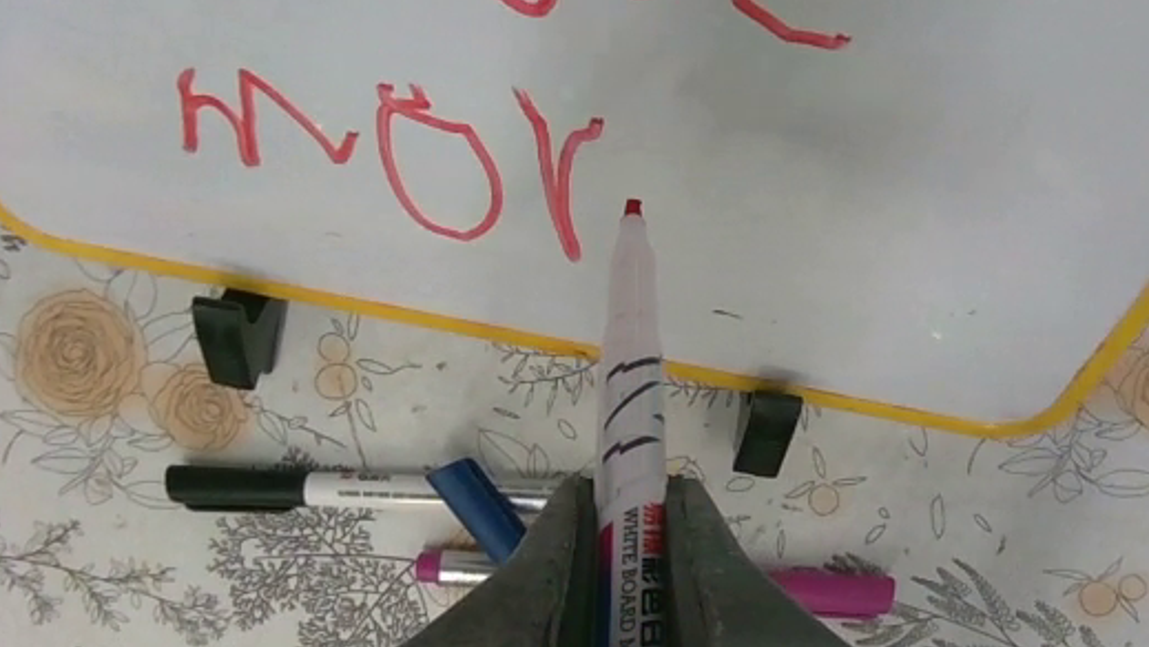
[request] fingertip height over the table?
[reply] 13.9 centimetres
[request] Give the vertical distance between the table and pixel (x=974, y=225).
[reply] 7.4 centimetres
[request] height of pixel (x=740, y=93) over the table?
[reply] 9.0 centimetres
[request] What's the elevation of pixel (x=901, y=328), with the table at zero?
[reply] 4.8 centimetres
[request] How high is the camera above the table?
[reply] 28.6 centimetres
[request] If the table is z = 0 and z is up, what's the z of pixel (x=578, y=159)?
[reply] 7.2 centimetres
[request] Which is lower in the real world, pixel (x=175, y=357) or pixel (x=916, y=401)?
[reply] Pixel (x=175, y=357)
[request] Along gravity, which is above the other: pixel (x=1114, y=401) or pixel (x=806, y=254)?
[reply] Pixel (x=806, y=254)
